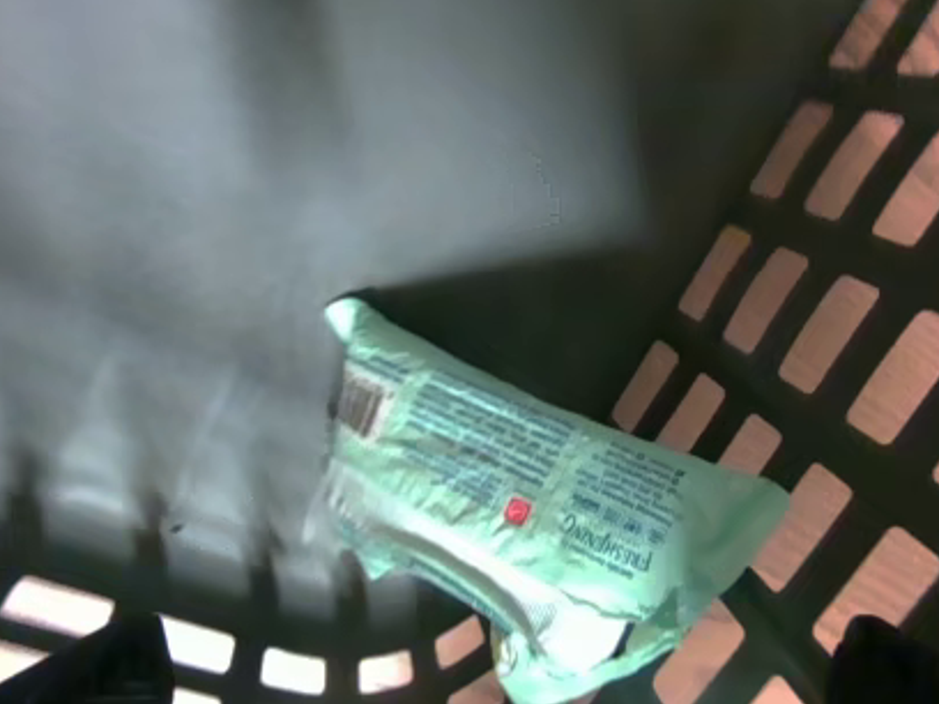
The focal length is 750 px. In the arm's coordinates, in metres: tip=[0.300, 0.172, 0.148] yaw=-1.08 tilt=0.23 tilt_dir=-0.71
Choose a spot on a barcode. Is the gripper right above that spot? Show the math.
Barcode: at (364, 394)
Where the gripper would land: (405, 387)
Offset right in the picture ≈ -0.009 m
Offset up in the picture ≈ -0.004 m
Picture right, in the arm's axes = (cos(yaw), sin(yaw)) = (cos(-1.08), sin(-1.08)) = (0.471, -0.882)
Picture up, in the arm's axes = (-sin(yaw), cos(yaw)) = (0.882, 0.471)
Move = offset right · picture right + offset up · picture up = -0.009 · (0.471, -0.882) + (-0.004) · (0.882, 0.471) = (-0.008, 0.006) m
Goal = tip + move = (0.300, 0.172) + (-0.008, 0.006) = (0.292, 0.178) m
Length of the move = √((-0.008)² + 0.006²) = 0.010 m
Lined up (within 0.02 m)? 0.010 < 0.02, so yes
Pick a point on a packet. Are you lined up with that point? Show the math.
Packet: at (574, 528)
Where the gripper would land: (405, 387)
Offset right in the picture ≈ 0.034 m
Offset up in the picture ≈ -0.024 m
Picture right, in the arm's axes = (cos(yaw), sin(yaw)) = (cos(-1.08), sin(-1.08)) = (0.471, -0.882)
Picture up, in the arm's axes = (-sin(yaw), cos(yaw)) = (0.882, 0.471)
Move = offset right · picture right + offset up · picture up = 0.034 · (0.471, -0.882) + (-0.024) · (0.882, 0.471) = (-0.005, -0.041) m
Goal = tip + move = (0.300, 0.172) + (-0.005, -0.041) = (0.295, 0.131) m
Length of the move = √((-0.005)² + (-0.041)²) = 0.041 m
Lined up (within 0.02 m)? 0.041 ≥ 0.02, so no
